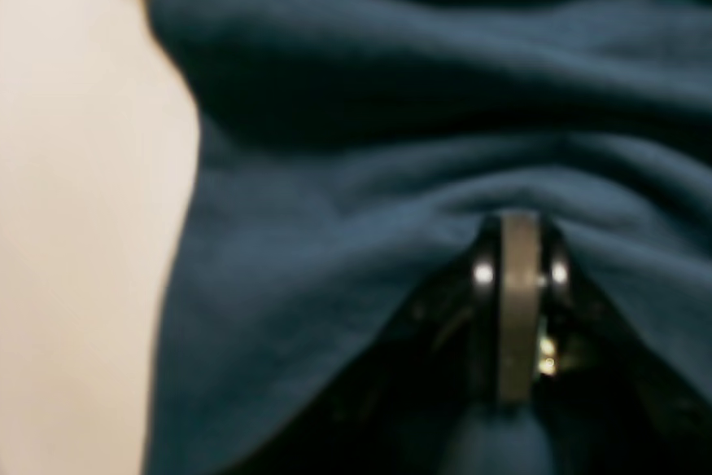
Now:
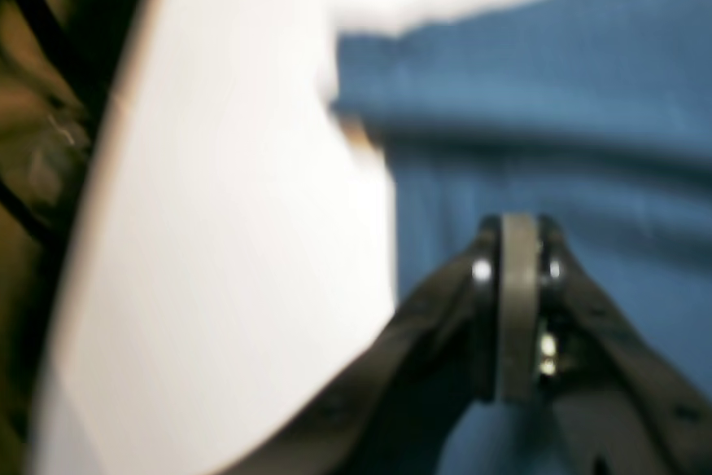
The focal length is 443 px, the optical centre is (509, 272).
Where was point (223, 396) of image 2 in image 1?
[52, 184]
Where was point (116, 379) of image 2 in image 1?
out of view
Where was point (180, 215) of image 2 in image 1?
out of view
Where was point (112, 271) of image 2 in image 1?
out of view
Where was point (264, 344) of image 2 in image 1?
[120, 107]
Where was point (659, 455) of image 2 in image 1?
on the gripper
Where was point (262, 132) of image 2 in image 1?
out of view
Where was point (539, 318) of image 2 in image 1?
on the gripper
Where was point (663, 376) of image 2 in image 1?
on the gripper
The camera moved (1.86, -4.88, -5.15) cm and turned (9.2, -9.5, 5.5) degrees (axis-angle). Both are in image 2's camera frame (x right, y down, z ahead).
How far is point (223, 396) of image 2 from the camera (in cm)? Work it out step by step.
Match in image 1: (52, 184)
Lens distortion: too large to triangulate
Depth ≈ 20.4 cm
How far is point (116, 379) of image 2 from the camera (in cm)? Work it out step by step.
Match in image 1: out of view, so can't triangulate
Depth ≈ 22.3 cm
